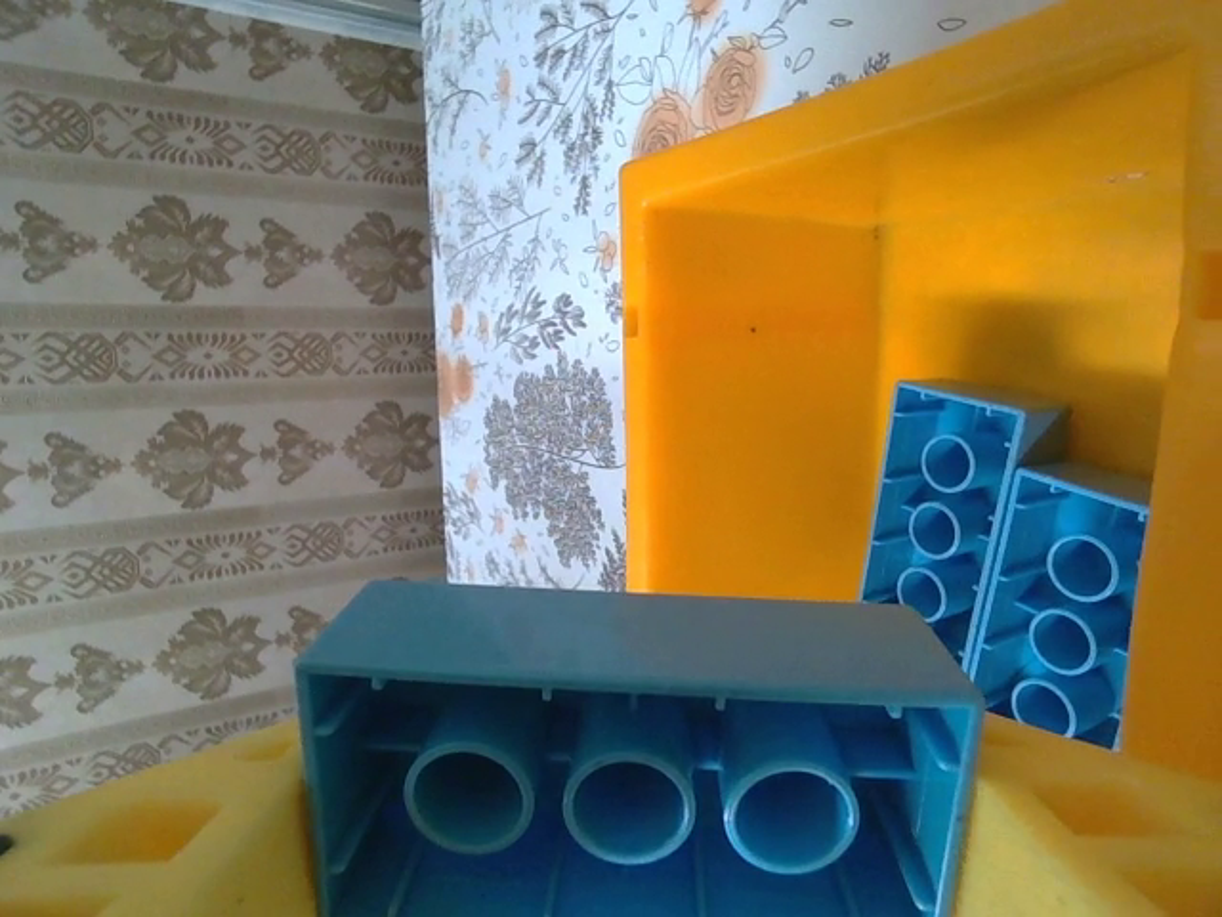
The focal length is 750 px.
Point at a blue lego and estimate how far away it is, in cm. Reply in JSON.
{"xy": [527, 753], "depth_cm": 7.6}
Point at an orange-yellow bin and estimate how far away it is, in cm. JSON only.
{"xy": [995, 211], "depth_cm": 16.5}
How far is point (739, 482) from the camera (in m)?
0.178
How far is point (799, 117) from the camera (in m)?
0.121
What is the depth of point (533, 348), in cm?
39.3
